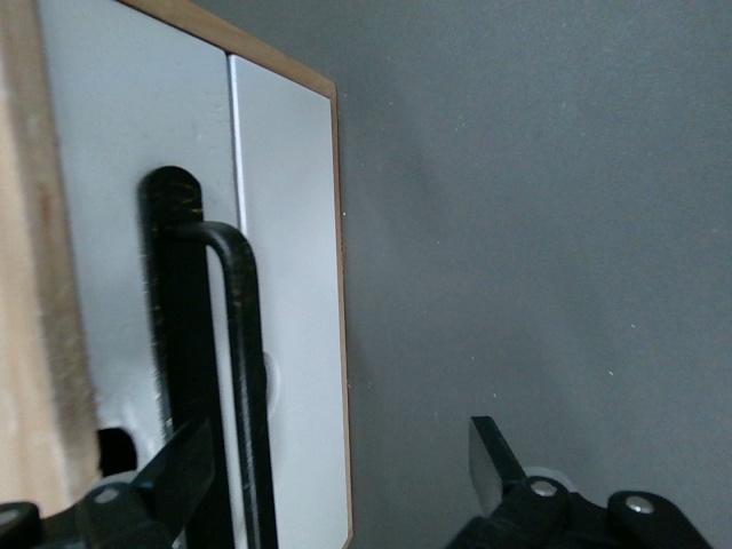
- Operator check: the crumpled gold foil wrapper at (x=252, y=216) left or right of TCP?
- Crumpled gold foil wrapper not found.
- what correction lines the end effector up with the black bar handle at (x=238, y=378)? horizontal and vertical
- Left 3.9 cm / up 2.5 cm.
